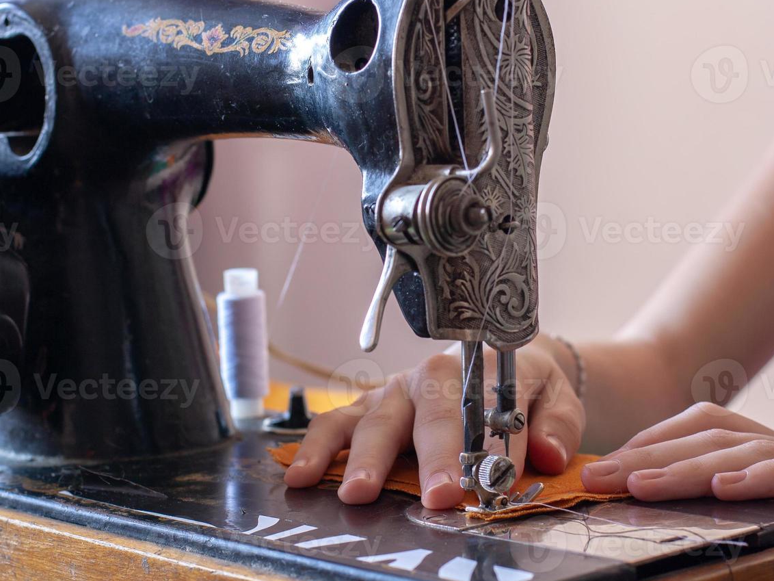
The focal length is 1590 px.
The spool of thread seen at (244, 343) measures 2.0 cm across.
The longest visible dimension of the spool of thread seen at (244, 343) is 6.4 cm.
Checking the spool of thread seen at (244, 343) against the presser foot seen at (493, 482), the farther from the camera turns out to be the spool of thread.
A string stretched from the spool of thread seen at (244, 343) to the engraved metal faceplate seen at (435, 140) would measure 26.7 cm.
